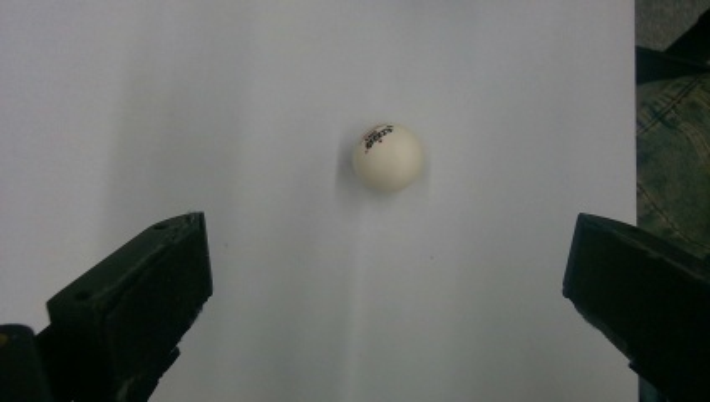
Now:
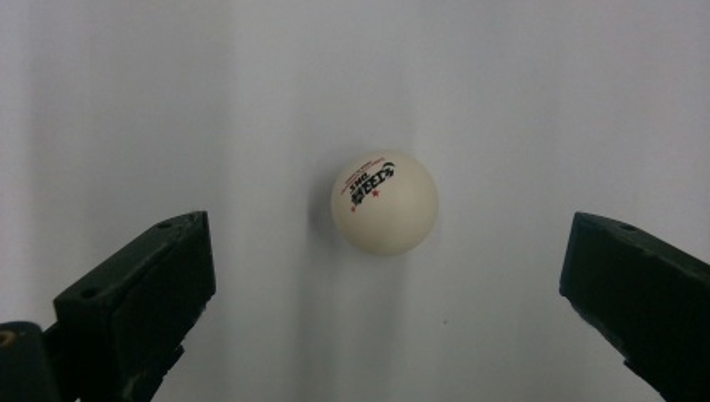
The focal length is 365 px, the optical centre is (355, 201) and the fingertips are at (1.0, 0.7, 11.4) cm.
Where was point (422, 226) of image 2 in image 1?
[412, 169]
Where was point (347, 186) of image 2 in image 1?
[363, 139]
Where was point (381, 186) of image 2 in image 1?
[384, 137]
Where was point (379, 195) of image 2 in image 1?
[383, 142]
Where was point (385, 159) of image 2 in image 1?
[388, 124]
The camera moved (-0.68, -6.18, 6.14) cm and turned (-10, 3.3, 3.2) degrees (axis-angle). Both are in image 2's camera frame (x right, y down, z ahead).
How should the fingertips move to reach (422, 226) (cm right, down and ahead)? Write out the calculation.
In image 1: (412, 169)
Lens distortion: small
Corrected for the turn = (412, 169) rotated by (10, -3.3, -3.2) degrees = (388, 101)
Shift in y = 101 - 226 = -125 px
Pixels from centre = 101 - 201 = -100 px
Depth = (focal length × move down - pixels from centre × move ahead) / shift = (365 × (-6.18) - (-100) × 6.14) / (-125) = (-2255.7 - (-614)) / (-125) = -1641.7 / (-125) = 13.1 cm
Right of the camera = (x - centre x) × depth / focal length = (422 - 355) × 13.1 / 365 = 2.4 cm
Down from the camera = (y - centre y) × depth / focal length = (226 - 201) × 13.1 / 365 = 0.9 cm
Offset = (right, down, depth) - fingertips = (2.4, 0.9, 13.1) - (1.0, 0.7, 11.4) = (1.4, 0.2, 1.7) cm
Between the fingers? no
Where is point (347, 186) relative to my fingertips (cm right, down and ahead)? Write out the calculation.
In image 1: (363, 139)
Lens distortion: small
Corrected for the turn = (363, 139) rotated by (10, -3.3, -3.2) degrees = (336, 71)
Shift in y = 71 - 186 = -115 px
Pixels from centre = 71 - 201 = -130 px
Depth = (focal length × move down - pixels from centre × move ahead) / shift = (365 × (-6.18) - (-130) × 6.14) / (-115) = (-2255.7 - (-798.2)) / (-115) = -1457.5 / (-115) = 12.7 cm
Right of the camera = (x - centre x) × depth / focal length = (347 - 355) × 12.7 / 365 = -0.3 cm
Down from the camera = (y - centre y) × depth / focal length = (186 - 201) × 12.7 / 365 = -0.5 cm
Offset = (right, down, depth) - fingertips = (-0.3, -0.5, 12.7) - (1.0, 0.7, 11.4) = (-1.3, -1.2, 1.3) cm
Between the fingers? no
